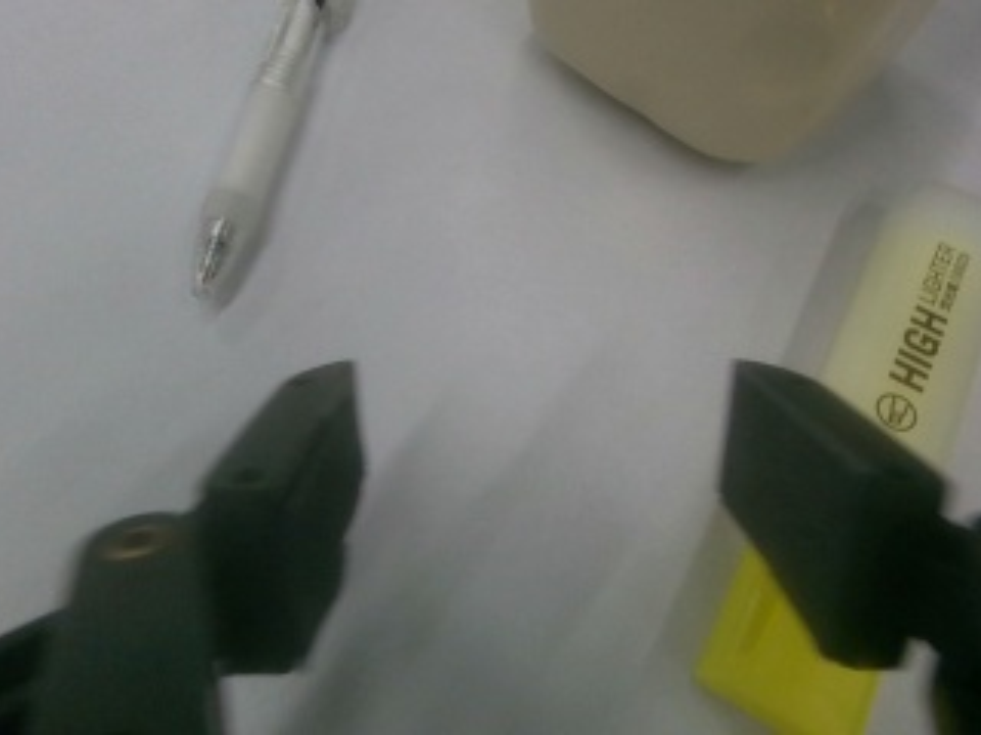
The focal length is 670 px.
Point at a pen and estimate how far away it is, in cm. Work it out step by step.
Position in the image: (237, 200)
Opposite edges: (236, 137), (284, 155)
Size in the image = sqrt((284 - 236)^2 + (155 - 137)^2) = 51 px
Actual size: about 1.1 cm
Distance from the camera = focal length * actual size / size in the image = 670 * 1.1 / 51 = 14.5 cm
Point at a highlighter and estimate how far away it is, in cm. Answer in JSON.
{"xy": [896, 359], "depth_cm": 12.5}
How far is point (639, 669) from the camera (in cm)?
11.2
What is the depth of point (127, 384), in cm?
12.9
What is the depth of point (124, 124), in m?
0.158
